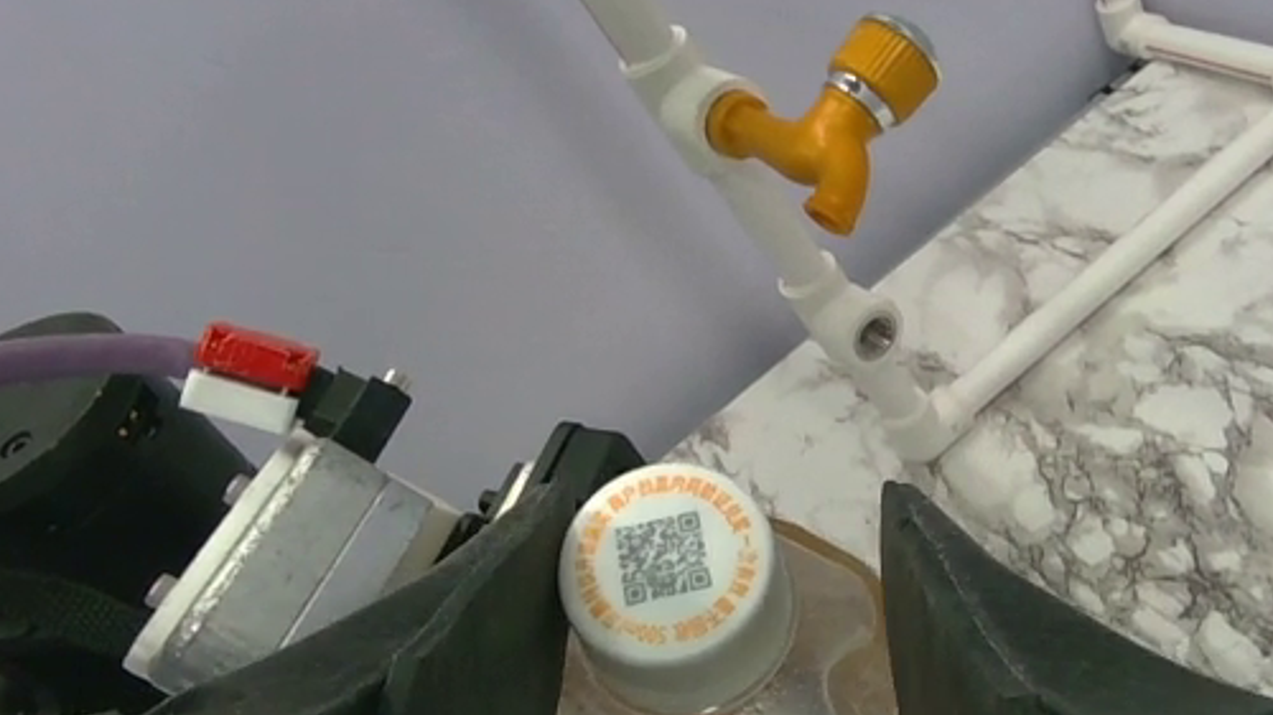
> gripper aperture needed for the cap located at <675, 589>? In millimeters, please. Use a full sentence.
The breadth of the cap located at <675, 589> is about 28 millimeters.
